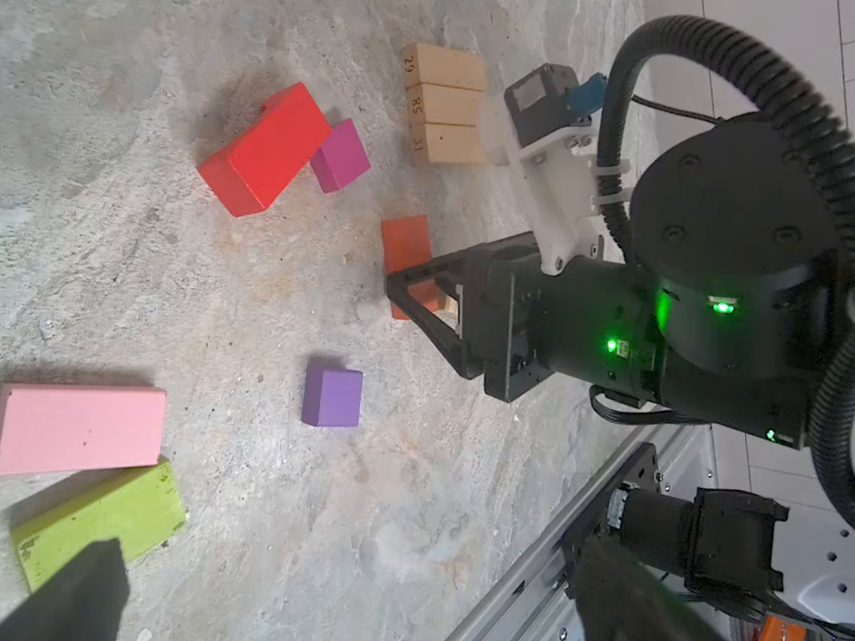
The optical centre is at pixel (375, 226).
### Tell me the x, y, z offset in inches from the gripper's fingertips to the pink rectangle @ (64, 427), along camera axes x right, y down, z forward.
(-4.3, 0.3, 4.3)

